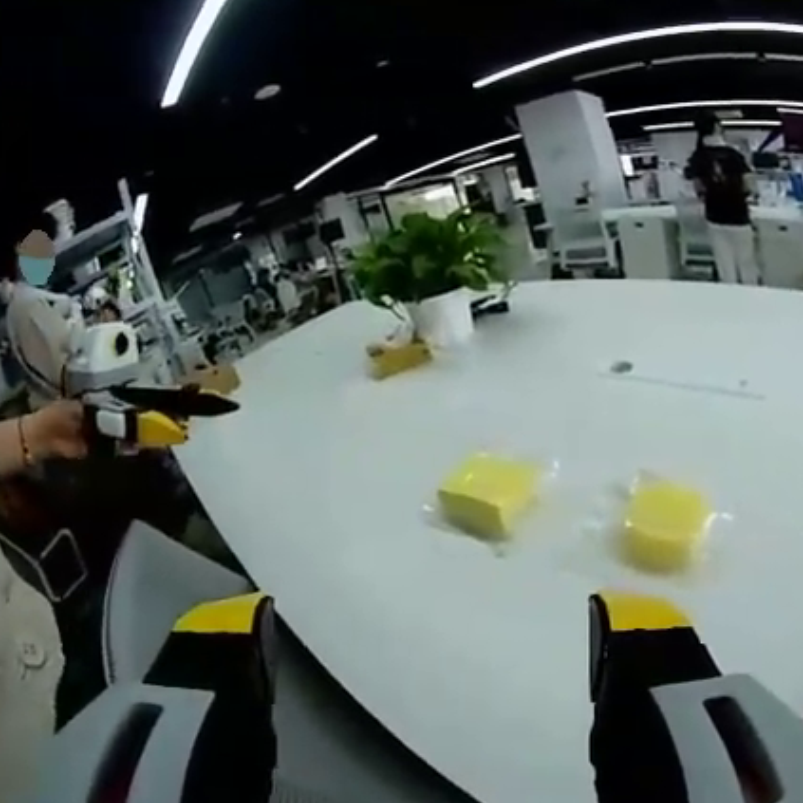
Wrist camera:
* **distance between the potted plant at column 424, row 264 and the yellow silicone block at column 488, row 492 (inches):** 21.2
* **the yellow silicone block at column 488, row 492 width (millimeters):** 99
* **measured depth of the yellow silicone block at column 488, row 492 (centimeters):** 40.1
